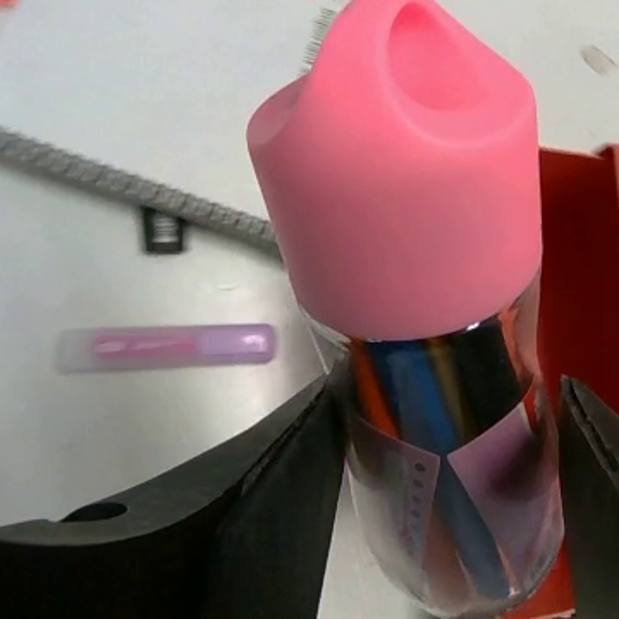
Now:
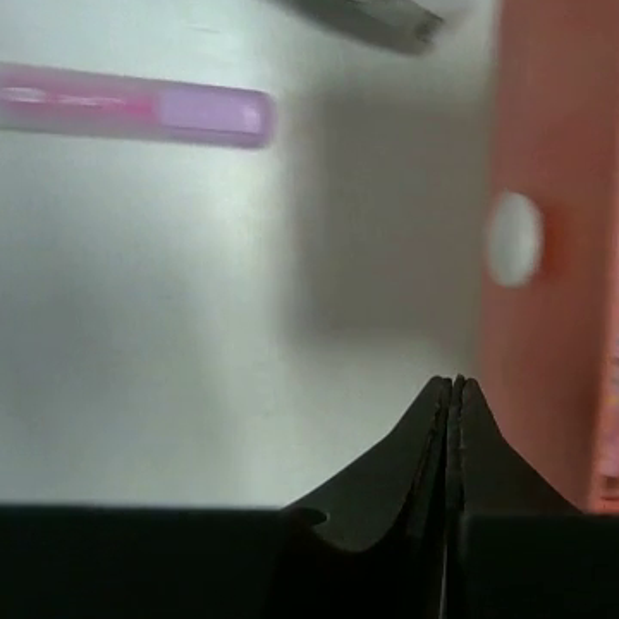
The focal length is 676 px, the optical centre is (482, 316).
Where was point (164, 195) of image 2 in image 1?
[203, 402]
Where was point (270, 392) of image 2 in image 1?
hidden
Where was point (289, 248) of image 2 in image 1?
hidden
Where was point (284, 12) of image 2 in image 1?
[279, 270]
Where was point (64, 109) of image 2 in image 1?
[137, 352]
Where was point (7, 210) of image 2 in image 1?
[97, 426]
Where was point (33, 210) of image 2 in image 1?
[114, 424]
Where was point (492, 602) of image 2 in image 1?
on the gripper
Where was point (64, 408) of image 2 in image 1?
hidden
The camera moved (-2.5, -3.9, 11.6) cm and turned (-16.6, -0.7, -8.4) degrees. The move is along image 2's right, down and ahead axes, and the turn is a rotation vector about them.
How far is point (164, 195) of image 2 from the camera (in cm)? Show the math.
Same point in image 1: (203, 402)
Lens distortion: small
Without the rotation = (203, 402) rotated by (16.6, 0.7, 8.4) degrees = (214, 164)
Parallax in x = 214 - 164 = 50 px
Pixels from centre = 214 - 482 = -268 px
Depth = (focal length * move right - pixels from centre * move ahead) / parallax = (676 * (-2.5) - (-268) * 11.6) / 50 = (-1690 - (-3108.8)) / 50 = 1418.8 / 50 = 28.4 cm
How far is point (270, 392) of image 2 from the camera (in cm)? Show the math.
Same point in image 1: hidden, so can't triangulate
Depth: about 31.7 cm
